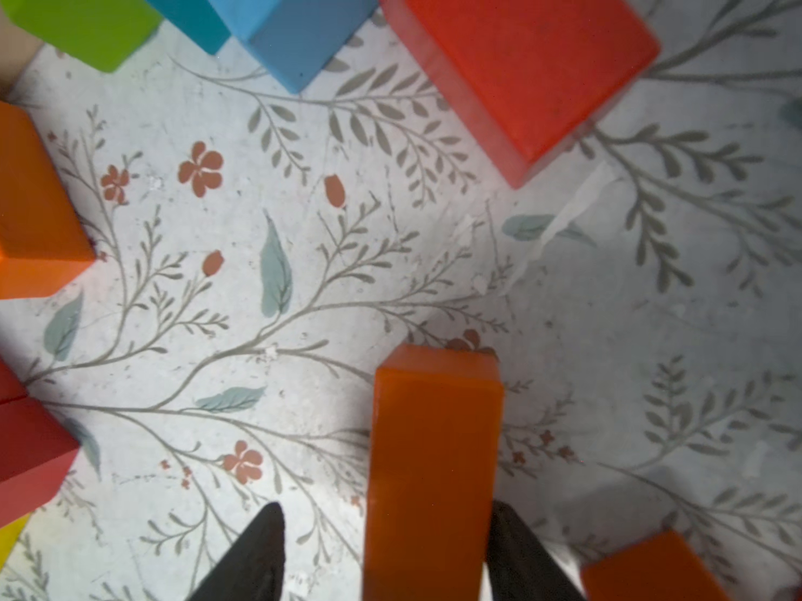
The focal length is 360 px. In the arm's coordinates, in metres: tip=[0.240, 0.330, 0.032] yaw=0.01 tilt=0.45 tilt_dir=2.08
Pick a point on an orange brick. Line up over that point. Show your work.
Orange brick: pixel (433, 477)
Spot straight below the gripper: (392, 525)
Offset right in the image ≈ 0.012 m
Offset up in the image ≈ 0.018 m
Image right, in the arm's axes = (cos(yaw), sin(yaw)) = (cos(0.01), sin(0.01)) = (1.000, 0.010)
Image up, in the arm's axes = (-sin(yaw), cos(yaw)) = (-0.010, 1.000)
Move = offset right * image right + offset up * image up = 0.012 * (1.000, 0.010) + 0.018 * (-0.010, 1.000) = (0.012, 0.018) m
Target = tip + move = (0.240, 0.330) + (0.012, 0.018) = (0.252, 0.348) m
Length of the move = sqrt(0.012^2 + 0.018^2) = 0.022 m
Lined up already (within 0.02 m)? 0.022 >= 0.02, so no
